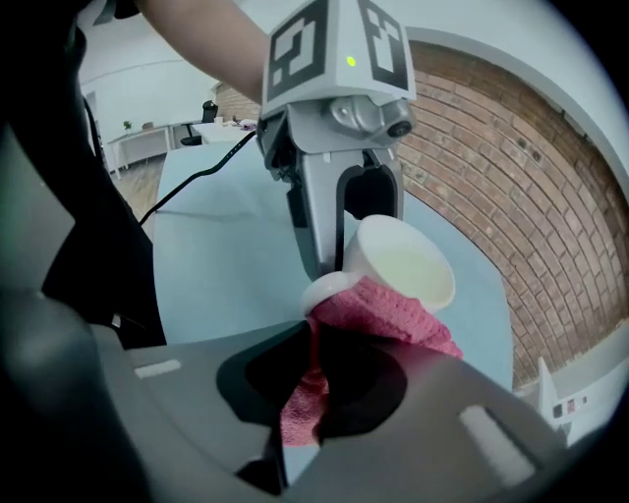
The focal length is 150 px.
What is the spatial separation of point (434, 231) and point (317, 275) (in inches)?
17.63

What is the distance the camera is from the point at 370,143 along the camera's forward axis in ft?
0.279

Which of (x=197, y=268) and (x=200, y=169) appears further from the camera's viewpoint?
(x=200, y=169)

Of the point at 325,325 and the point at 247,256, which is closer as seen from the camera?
the point at 325,325

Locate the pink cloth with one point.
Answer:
(387, 312)

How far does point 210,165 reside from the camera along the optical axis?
1.101ft

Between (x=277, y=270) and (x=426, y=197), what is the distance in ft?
2.176

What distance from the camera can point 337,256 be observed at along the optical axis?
96 mm

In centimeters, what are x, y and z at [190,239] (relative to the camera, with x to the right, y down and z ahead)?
(-17.0, -1.5, 16.3)

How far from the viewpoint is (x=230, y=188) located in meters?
0.268

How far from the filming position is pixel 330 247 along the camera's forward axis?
0.090 m

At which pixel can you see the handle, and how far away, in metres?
(326, 290), 0.079 metres

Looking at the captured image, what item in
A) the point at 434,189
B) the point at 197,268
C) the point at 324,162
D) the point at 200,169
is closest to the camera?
the point at 324,162

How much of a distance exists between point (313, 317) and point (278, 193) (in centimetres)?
26.4

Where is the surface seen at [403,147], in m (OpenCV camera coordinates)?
(0.369, -0.439, 0.503)

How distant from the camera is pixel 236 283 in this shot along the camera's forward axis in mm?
143

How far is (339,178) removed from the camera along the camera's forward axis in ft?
0.269

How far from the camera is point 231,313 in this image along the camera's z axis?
12.1 cm

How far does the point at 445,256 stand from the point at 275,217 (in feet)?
1.260
